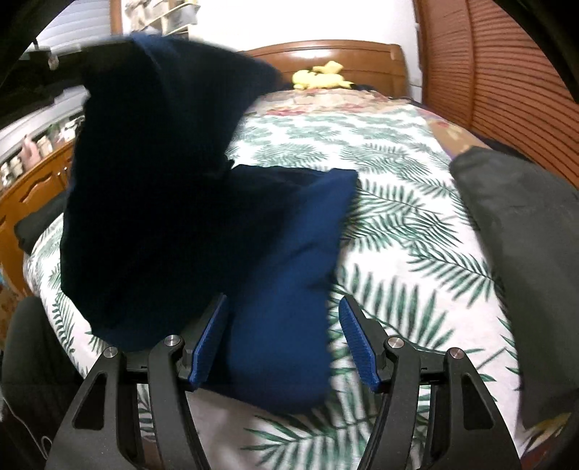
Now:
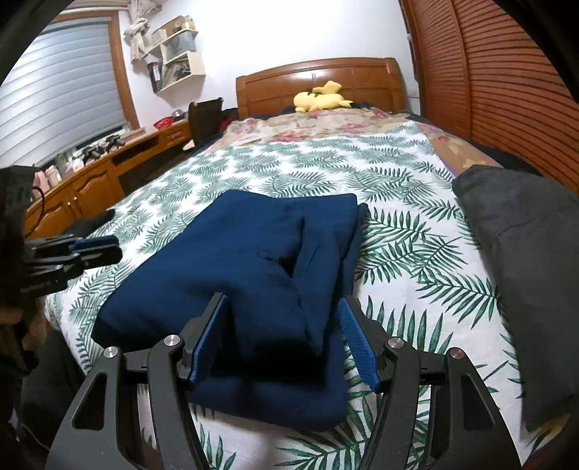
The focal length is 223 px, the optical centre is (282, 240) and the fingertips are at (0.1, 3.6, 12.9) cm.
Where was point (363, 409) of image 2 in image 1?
[344, 389]
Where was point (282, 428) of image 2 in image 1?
[253, 406]
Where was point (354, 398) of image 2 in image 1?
[334, 376]
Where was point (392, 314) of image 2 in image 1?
[381, 285]
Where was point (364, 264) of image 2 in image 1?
[352, 232]
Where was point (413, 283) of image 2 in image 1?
[405, 255]
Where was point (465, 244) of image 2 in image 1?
[460, 224]
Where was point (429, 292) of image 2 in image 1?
[421, 266]
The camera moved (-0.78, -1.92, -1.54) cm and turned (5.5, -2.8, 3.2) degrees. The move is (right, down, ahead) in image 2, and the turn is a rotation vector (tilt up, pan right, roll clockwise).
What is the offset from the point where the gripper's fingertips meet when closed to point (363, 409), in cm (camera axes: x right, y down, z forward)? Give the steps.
Same point in image 1: (344, 389)
Lens distortion: too large to triangulate
Estimated depth ≈ 11.1 cm
Right of the camera ≈ 5.4 cm
Down from the camera ≈ 11.5 cm
From the fingertips = (right, down, depth) - fingertips = (5.4, 11.5, 11.1) - (0.1, 3.6, 12.9) = (5.3, 7.9, -1.8) cm
Is that point where the fingertips would close? no
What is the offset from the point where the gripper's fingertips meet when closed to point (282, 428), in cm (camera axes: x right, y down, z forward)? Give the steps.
Same point in image 1: (253, 406)
Lens distortion: too large to triangulate
Estimated depth ≈ 11.2 cm
Right of the camera ≈ 0.0 cm
Down from the camera ≈ 12.8 cm
From the fingertips = (right, down, depth) - fingertips = (0.0, 12.8, 11.2) - (0.1, 3.6, 12.9) = (-0.1, 9.2, -1.7) cm
Is that point where the fingertips would close? no
